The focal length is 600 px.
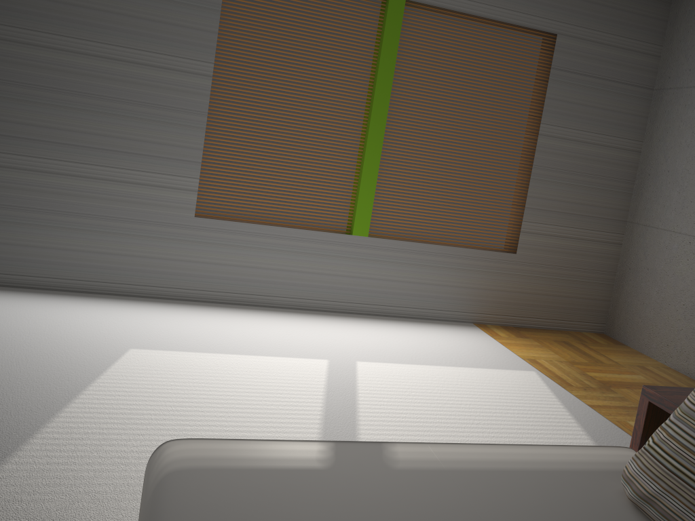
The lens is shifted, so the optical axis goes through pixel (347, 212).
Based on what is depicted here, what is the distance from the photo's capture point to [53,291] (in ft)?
14.5

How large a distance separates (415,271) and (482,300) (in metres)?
0.72

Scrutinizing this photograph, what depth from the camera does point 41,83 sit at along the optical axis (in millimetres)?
4207

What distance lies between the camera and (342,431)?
2.92 m

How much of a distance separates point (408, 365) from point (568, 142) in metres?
2.61

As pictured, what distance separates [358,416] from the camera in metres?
3.12

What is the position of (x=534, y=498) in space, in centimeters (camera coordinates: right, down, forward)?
(50, 76, 160)

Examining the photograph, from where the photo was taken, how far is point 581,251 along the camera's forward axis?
551 cm

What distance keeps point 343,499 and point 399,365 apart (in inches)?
100

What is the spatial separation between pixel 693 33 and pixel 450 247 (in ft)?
9.01

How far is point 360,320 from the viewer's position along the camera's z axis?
4881 mm

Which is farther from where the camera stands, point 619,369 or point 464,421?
point 619,369

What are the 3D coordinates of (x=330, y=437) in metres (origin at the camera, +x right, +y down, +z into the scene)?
(-0.08, 1.07, 2.85)

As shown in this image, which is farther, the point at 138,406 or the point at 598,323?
the point at 598,323

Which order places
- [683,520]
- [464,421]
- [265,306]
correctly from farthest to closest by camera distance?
1. [265,306]
2. [464,421]
3. [683,520]

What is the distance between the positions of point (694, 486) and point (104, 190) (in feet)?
13.2

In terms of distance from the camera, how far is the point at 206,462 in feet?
5.02

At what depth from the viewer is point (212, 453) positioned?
5.17ft

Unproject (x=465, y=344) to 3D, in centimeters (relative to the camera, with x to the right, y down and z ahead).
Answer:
(92, 103, 467)

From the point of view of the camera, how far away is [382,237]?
17.2 ft

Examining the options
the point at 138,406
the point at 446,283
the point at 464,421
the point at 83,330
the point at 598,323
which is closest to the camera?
the point at 138,406

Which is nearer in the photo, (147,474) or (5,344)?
(147,474)

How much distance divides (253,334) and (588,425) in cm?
218
